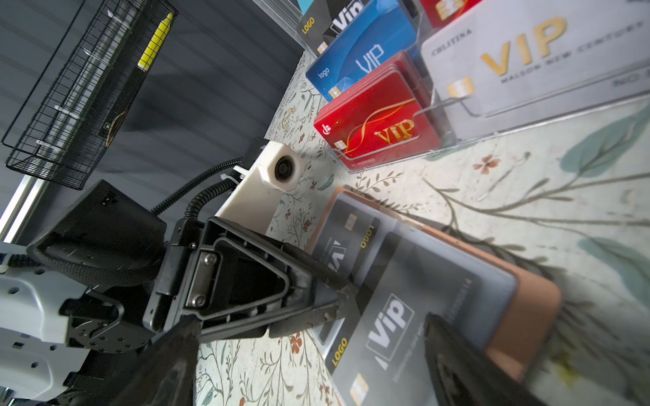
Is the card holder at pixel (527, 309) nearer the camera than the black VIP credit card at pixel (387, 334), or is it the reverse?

the card holder

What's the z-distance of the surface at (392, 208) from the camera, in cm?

approx. 16.1 cm

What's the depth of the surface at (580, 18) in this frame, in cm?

approx. 8.3 cm

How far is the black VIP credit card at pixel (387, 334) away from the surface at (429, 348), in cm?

approx. 2.9 cm

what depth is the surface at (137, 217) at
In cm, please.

approx. 17.7 cm

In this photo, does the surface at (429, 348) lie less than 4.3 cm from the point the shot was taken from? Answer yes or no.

no

